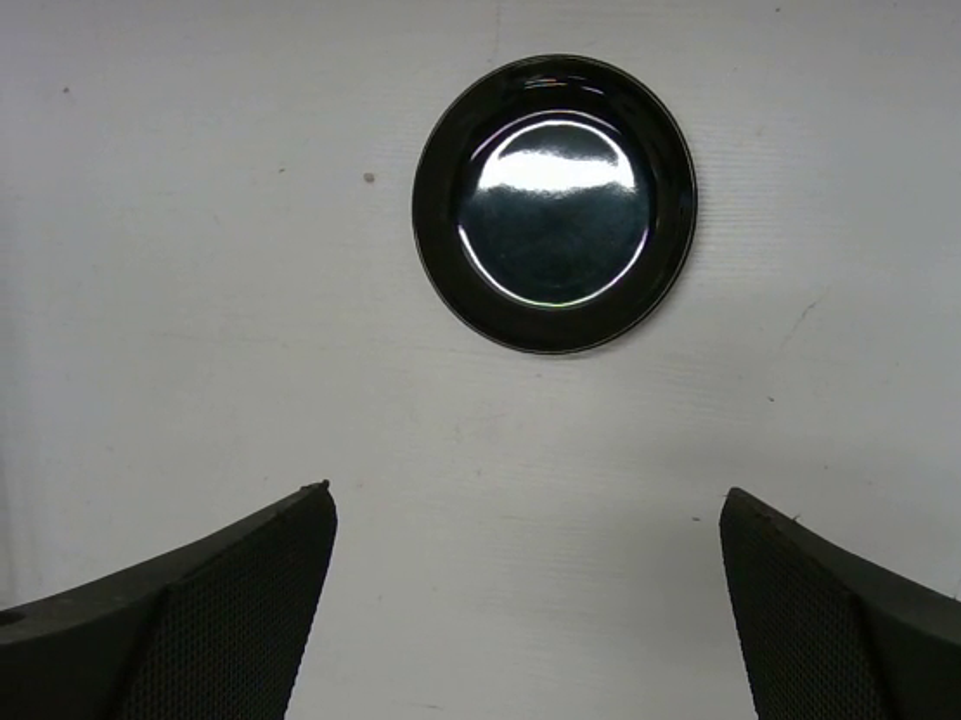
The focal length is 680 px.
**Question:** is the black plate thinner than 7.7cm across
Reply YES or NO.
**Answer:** NO

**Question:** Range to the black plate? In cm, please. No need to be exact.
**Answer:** Approx. 36cm

